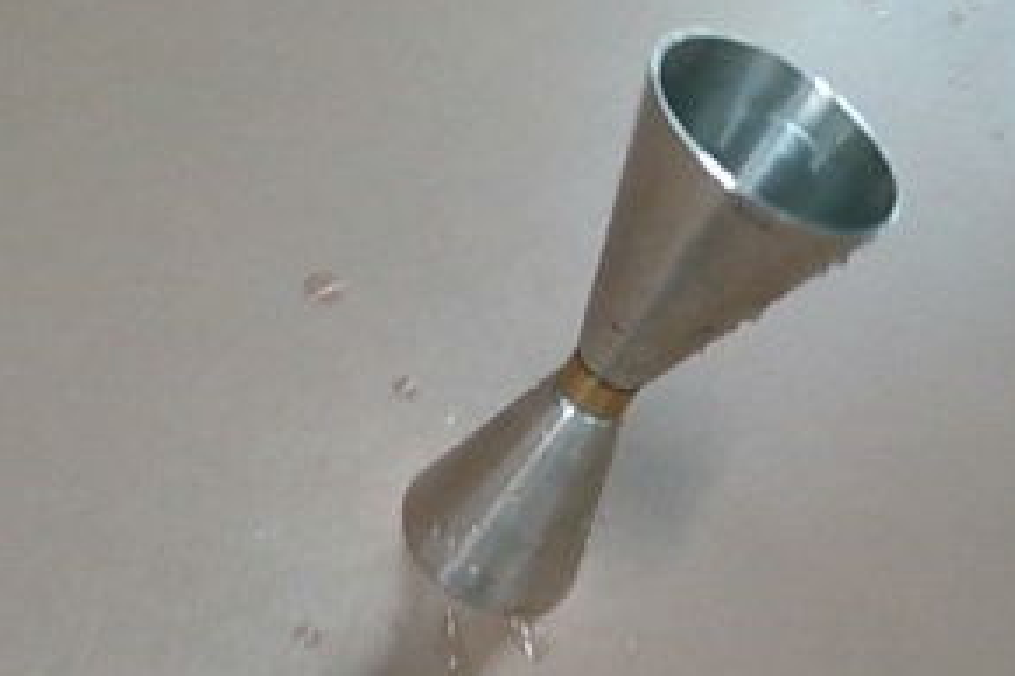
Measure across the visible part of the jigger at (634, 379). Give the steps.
Physical size ≈ 12.6 cm
Opposite edges: (504, 613), (805, 75)
Apparent size = √((805 - 504)² + (613 - 75)²) = 616 px
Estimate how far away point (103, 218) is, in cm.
30.4
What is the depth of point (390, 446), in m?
0.303
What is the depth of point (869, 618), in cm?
34.4
